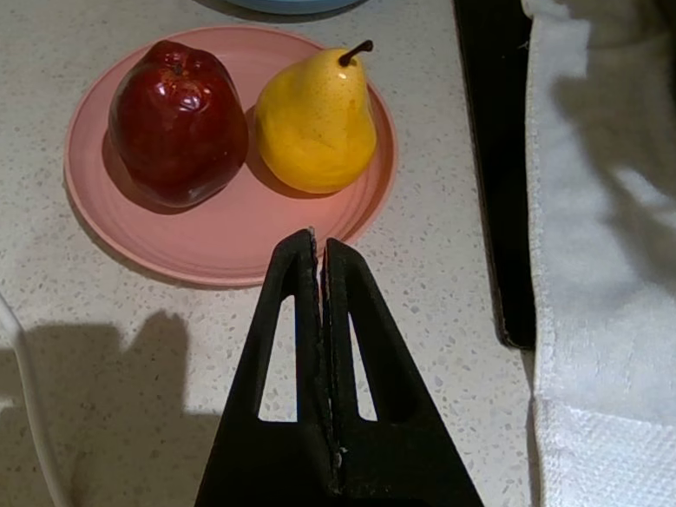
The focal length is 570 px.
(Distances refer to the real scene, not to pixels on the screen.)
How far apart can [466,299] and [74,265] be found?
22.3cm

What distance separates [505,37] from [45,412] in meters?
0.408

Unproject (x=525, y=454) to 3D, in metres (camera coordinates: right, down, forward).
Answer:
(0.092, 0.101, 0.294)

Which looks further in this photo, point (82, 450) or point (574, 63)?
point (574, 63)

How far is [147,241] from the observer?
12.24 inches

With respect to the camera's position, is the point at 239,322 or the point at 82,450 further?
the point at 239,322

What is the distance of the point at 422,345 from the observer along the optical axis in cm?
31.4

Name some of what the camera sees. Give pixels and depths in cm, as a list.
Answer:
- pink plate [221, 244]: 31.9 cm
- apple [177, 122]: 26.9 cm
- pear [316, 121]: 29.7 cm

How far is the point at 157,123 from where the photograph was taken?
0.268 m

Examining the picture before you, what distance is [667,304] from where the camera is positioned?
13.43 inches

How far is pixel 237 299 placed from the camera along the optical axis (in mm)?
308

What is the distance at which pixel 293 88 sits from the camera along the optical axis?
0.298 meters

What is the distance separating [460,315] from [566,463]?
8.9 centimetres

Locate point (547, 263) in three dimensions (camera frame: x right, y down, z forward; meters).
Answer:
(0.118, 0.006, 0.346)

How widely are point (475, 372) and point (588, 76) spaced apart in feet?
0.801

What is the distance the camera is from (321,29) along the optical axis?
0.436 metres

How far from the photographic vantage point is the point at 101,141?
33.4cm
